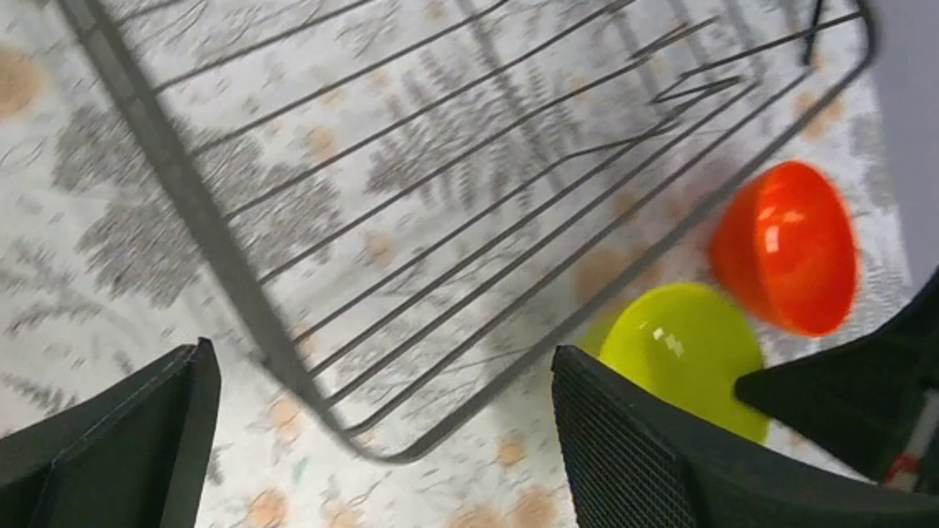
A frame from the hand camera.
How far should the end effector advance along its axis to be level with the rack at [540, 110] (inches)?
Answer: 10.4 in
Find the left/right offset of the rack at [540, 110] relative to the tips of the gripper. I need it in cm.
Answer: right: 9.2 cm
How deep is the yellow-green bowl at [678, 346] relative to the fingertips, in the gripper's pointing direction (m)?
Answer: 0.127 m
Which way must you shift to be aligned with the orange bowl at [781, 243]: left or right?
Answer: right
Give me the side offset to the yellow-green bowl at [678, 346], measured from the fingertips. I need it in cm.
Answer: right: 15.4 cm
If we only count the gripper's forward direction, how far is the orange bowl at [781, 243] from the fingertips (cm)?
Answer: 23.9 cm
